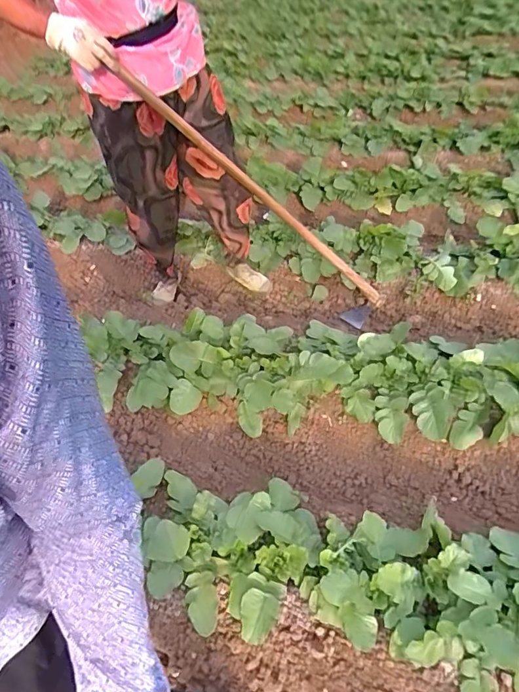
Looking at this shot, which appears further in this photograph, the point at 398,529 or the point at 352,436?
the point at 352,436

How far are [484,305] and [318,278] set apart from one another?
0.657 meters

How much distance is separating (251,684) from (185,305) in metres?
1.241

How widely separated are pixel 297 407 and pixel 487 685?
800 mm

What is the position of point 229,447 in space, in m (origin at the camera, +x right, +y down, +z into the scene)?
(-0.097, 0.330, 1.496)

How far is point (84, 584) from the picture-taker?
37.8 centimetres

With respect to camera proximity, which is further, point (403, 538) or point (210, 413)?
point (210, 413)

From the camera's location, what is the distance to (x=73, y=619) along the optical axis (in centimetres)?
39.1

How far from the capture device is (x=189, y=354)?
4.863 ft

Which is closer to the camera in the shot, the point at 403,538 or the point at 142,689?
the point at 142,689

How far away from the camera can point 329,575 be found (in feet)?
3.417

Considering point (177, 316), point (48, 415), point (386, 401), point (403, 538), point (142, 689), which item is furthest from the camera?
point (177, 316)

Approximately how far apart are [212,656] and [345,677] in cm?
29.8

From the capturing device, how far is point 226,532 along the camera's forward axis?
110.4cm

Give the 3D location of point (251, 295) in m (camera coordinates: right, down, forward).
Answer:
(-0.031, -0.203, 1.858)

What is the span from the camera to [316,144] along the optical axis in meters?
2.714

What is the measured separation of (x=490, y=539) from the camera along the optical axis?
44.14 inches

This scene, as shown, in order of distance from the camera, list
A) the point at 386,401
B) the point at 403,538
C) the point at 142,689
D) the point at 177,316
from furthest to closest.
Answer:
the point at 177,316
the point at 386,401
the point at 403,538
the point at 142,689

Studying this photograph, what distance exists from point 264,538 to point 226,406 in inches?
18.67

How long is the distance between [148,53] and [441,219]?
1.639 metres

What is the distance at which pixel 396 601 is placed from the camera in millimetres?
1001

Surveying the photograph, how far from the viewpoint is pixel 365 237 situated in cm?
187.9

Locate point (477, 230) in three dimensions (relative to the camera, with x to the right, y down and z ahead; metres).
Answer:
(0.942, -0.500, 1.982)
